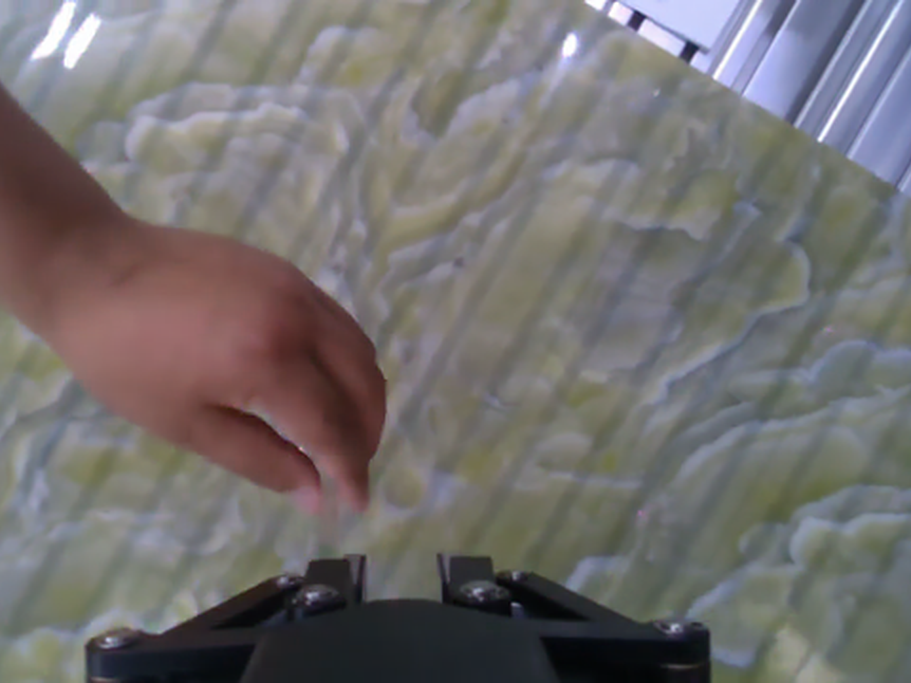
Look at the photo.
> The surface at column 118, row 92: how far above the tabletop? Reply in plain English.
Relative to the tabletop, the height of the surface at column 118, row 92 is 0.0 centimetres.
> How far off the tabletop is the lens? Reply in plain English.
The lens's height over the tabletop is 56.3 centimetres.
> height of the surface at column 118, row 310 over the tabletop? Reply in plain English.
The surface at column 118, row 310 is 26.8 centimetres above the tabletop.
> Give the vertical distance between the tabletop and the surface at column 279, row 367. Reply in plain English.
The surface at column 279, row 367 is 26.4 centimetres above the tabletop.
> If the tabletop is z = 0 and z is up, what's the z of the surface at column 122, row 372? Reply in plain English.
The surface at column 122, row 372 is 26.6 centimetres above the tabletop.
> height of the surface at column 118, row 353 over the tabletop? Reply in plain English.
Measured up from the tabletop, the surface at column 118, row 353 is at 26.8 centimetres.
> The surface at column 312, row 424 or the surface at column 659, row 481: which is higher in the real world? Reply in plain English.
The one that's higher is the surface at column 312, row 424.
